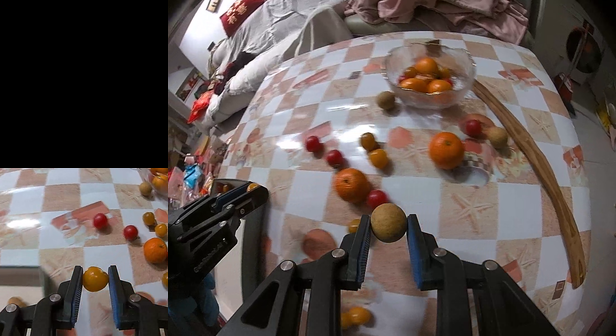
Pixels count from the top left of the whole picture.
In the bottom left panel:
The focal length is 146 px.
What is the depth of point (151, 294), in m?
0.183
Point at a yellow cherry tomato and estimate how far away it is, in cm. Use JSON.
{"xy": [95, 279], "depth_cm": 10.8}
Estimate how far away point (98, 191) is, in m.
0.258
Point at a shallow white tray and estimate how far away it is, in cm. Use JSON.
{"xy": [0, 291], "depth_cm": 16.1}
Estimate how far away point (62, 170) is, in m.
0.278
